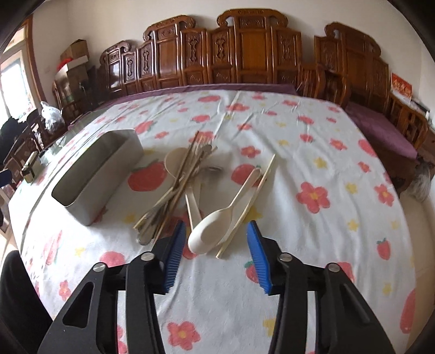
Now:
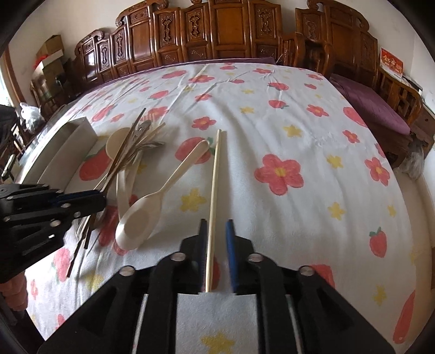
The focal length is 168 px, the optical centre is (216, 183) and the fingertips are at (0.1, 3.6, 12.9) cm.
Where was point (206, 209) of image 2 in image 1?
[263, 222]
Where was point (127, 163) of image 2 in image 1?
[190, 181]
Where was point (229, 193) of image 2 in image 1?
[280, 211]
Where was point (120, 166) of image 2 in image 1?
[186, 183]
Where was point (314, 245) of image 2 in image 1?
[338, 250]
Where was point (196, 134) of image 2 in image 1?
[246, 161]
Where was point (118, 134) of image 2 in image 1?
[176, 154]
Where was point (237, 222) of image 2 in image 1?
[286, 232]
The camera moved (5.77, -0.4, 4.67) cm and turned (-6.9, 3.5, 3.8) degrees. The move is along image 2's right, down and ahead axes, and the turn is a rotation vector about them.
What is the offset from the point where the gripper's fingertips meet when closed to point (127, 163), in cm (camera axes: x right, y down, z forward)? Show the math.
Same point in image 1: (190, 181)
Lens distortion: too large to triangulate
Depth by eye: about 18.5 cm
Right of the camera: about -11.0 cm
Down from the camera: about -2.5 cm
From the fingertips = (right, down, depth) - fingertips = (-11.0, -2.5, 18.5) - (0.1, 3.6, 12.9) = (-11.1, -6.1, 5.6) cm
Between the fingers? no
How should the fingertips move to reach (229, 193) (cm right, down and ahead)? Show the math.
Same point in image 1: (280, 211)
Lens distortion: too large to triangulate
Depth by eye: about 16.5 cm
Right of the camera = (x - centre x) * depth / focal length = (229 - 216) * 16.5 / 168 = 1.3 cm
Down from the camera = (y - centre y) * depth / focal length = (193 - 183) * 16.5 / 168 = 1.0 cm
From the fingertips = (right, down, depth) - fingertips = (1.3, 1.0, 16.5) - (0.1, 3.6, 12.9) = (1.2, -2.6, 3.6) cm
Between the fingers? no
